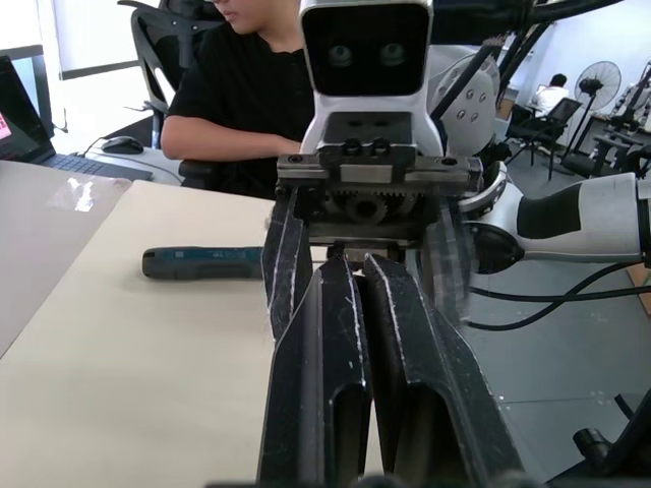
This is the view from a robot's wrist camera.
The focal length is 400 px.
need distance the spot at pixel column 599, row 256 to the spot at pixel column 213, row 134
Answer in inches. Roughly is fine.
29 inches
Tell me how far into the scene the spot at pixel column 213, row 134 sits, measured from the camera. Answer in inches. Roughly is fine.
33 inches
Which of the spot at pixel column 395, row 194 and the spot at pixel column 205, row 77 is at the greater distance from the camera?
the spot at pixel column 205, row 77
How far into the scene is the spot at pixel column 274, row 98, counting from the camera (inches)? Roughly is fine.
33 inches
